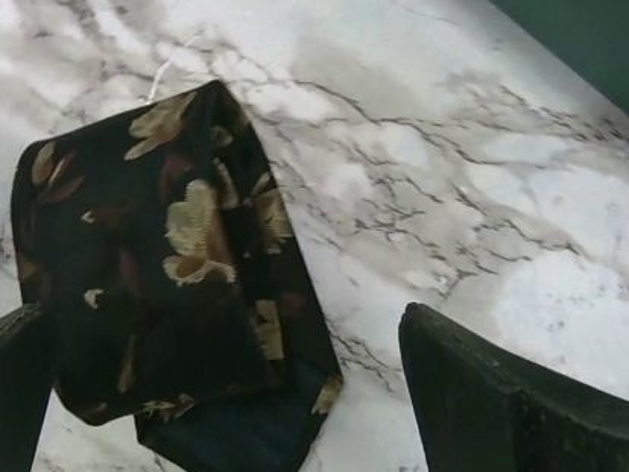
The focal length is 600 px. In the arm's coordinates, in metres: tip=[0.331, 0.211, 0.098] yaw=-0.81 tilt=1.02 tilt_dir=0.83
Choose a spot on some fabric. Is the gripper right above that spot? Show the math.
Fabric: at (160, 252)
Where the gripper would land: (234, 321)
Error right in the image ~ -0.020 m
Error up in the image ~ 0.019 m
Image right, in the arm's axes = (cos(yaw), sin(yaw)) = (cos(-0.81), sin(-0.81)) = (0.689, -0.724)
Image up, in the arm's axes = (-sin(yaw), cos(yaw)) = (0.724, 0.689)
Move = error right * image right + error up * image up = -0.020 * (0.689, -0.724) + 0.019 * (0.724, 0.689) = (0.000, 0.028) m
New position = tip + move = (0.331, 0.211) + (0.000, 0.028) = (0.331, 0.239) m
Distance to move = sqrt(0.000**2 + 0.028**2) = 0.028 m
Lined up (within 0.02 m)? 0.028 >= 0.02, so no
